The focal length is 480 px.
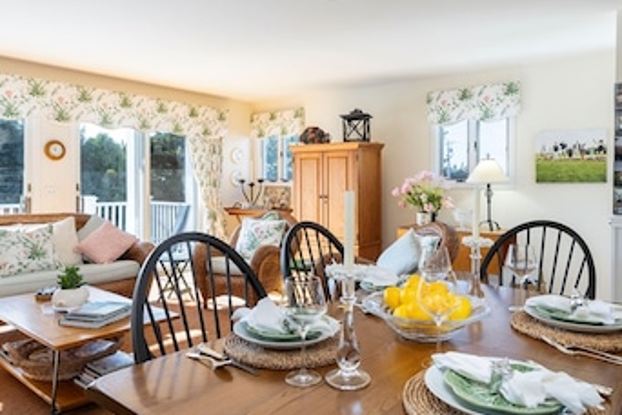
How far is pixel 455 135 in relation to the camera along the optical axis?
505cm

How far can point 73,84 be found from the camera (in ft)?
16.1

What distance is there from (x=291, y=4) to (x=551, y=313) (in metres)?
2.43

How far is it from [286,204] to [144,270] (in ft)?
16.2

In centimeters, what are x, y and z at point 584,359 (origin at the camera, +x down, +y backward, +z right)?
(38, -122, 69)

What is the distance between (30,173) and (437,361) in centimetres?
485

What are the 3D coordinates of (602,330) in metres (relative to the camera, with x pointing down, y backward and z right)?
(0.34, -1.35, 0.82)

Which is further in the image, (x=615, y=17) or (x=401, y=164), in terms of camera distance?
(x=401, y=164)

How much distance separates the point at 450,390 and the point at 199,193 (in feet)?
18.1

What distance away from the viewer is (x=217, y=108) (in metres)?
6.25

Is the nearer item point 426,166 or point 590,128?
point 590,128

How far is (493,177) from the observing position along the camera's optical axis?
4180 mm

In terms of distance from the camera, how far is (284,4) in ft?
10.0

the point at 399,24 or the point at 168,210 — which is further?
the point at 168,210

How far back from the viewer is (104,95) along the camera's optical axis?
513cm

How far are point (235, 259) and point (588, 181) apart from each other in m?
3.71

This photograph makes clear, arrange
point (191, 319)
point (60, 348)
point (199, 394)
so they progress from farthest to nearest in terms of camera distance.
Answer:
point (191, 319) → point (60, 348) → point (199, 394)

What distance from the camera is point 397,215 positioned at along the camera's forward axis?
17.7ft

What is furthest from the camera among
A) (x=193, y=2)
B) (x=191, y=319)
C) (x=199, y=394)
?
(x=191, y=319)

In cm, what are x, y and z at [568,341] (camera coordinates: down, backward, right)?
(36, -133, 71)

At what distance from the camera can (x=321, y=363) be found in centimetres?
116

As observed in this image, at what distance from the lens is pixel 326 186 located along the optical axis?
536cm

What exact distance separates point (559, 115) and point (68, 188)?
15.9 ft
